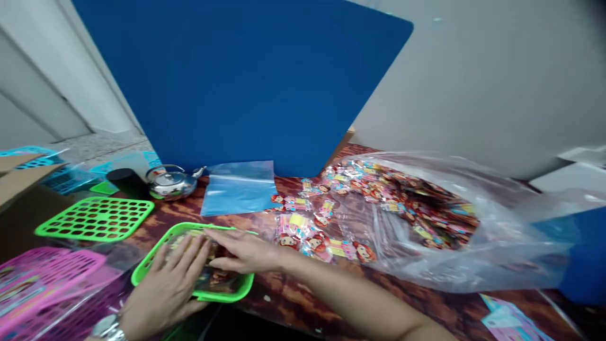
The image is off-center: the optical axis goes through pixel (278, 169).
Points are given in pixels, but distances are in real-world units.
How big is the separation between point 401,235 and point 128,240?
2.574 ft

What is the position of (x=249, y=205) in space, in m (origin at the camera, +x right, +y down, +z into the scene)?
(-0.097, 0.162, 0.506)

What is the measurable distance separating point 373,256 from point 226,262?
40.8 centimetres

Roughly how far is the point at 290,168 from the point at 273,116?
31.5cm

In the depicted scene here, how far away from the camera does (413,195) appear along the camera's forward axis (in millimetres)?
632

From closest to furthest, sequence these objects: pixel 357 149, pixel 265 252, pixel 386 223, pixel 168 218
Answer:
pixel 265 252 < pixel 168 218 < pixel 386 223 < pixel 357 149

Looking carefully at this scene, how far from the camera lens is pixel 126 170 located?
0.402 metres

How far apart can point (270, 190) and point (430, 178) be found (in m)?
0.722

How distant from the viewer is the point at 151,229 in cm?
40.1

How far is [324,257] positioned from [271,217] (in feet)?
0.650

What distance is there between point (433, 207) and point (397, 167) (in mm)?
243

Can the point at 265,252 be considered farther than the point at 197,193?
No

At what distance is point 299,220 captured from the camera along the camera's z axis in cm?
47.5

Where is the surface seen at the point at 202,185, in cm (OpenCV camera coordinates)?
(-28.0, 7.9, 55.5)

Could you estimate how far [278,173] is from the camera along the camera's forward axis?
0.697 meters

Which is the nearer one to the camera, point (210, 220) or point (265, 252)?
point (265, 252)

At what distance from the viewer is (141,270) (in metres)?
0.264

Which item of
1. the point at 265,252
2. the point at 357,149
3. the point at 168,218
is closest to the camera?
the point at 265,252

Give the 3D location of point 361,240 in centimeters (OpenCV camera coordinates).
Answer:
(26.1, 29.4, 46.3)

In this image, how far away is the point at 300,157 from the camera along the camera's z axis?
648mm

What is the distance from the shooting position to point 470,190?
1.935ft

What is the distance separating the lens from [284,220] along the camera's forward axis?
46.3 cm
